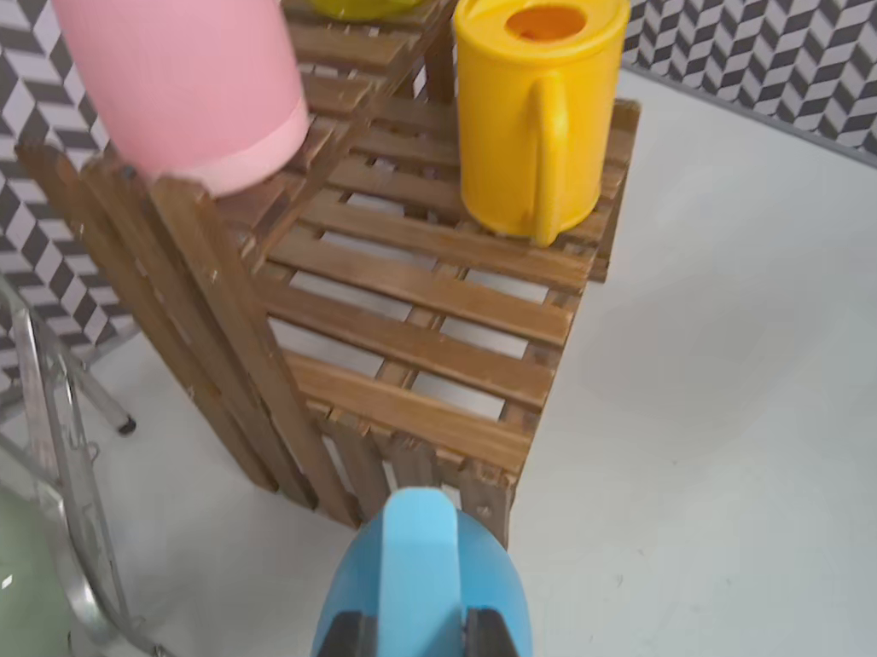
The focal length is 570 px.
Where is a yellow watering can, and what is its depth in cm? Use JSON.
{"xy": [537, 20], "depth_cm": 31.0}
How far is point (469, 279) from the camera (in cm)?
35.2
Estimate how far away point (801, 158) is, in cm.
61.8
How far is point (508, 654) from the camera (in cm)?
7.6
